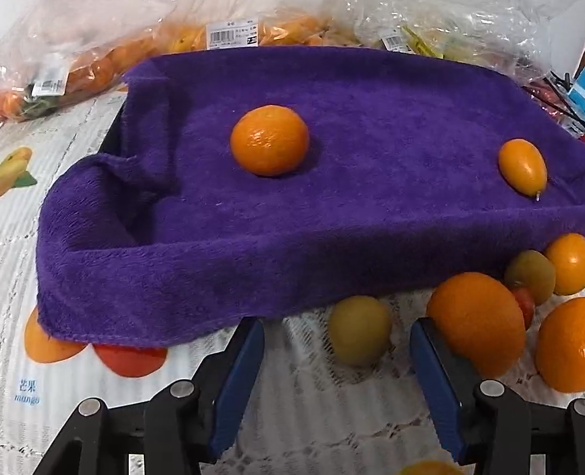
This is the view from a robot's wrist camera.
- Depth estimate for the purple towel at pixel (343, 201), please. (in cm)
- 16.9 cm.
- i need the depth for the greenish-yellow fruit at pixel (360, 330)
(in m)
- 0.109 m.
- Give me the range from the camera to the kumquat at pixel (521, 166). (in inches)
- 6.7 in.
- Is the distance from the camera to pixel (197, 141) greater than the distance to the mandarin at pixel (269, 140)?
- Yes.
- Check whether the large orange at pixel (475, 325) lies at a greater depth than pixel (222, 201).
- No.
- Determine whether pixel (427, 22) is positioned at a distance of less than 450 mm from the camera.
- Yes.
